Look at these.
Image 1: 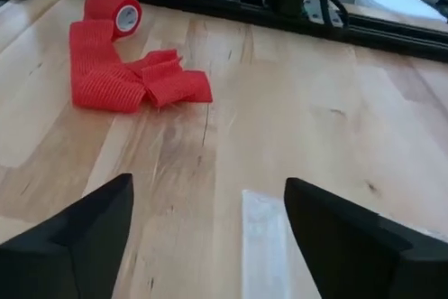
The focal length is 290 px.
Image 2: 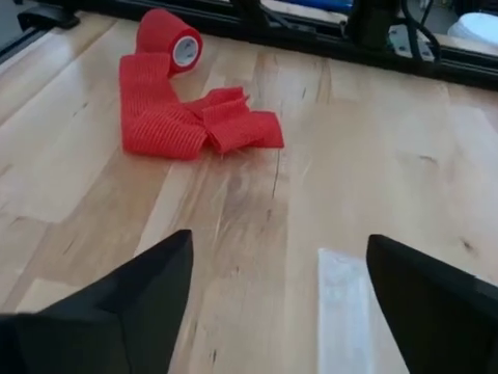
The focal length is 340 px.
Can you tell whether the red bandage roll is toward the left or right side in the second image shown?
left
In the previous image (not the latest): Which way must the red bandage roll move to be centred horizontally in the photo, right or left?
right
